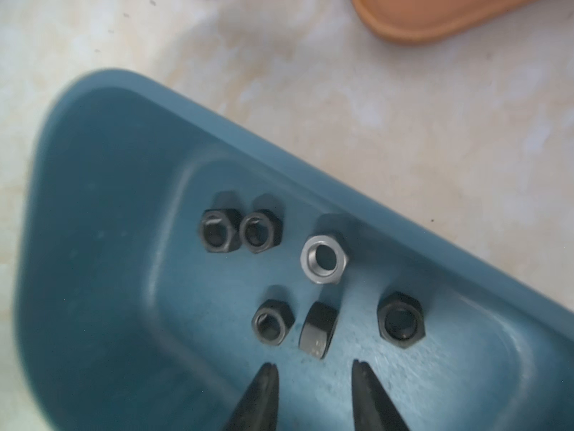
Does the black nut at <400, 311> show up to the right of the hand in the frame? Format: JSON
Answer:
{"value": true}
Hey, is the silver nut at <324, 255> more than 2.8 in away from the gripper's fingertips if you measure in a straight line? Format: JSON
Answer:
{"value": false}
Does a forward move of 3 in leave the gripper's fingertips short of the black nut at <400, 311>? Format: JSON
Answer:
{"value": false}
